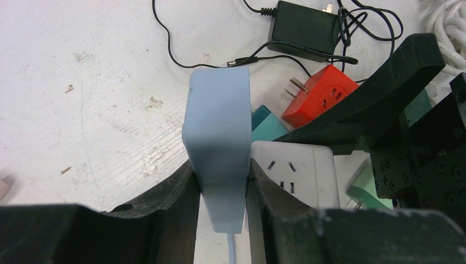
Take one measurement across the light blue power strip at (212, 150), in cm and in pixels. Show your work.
Actual size ≈ 2.7 cm
Opposite edges: (186, 150), (250, 150)
Apparent size = 250 - 186 = 64 px
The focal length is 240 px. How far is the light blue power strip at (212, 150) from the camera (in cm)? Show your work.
Distance = focal length · actual size / apparent size = 240 · 2.7 / 64 = 10.1 cm
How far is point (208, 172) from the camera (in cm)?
11.0
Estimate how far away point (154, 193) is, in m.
0.09
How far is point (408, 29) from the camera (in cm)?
29.3
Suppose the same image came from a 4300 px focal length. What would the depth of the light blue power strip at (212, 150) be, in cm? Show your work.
Distance = focal length · actual size / apparent size = 4300 · 2.7 / 64 = 181.4 cm
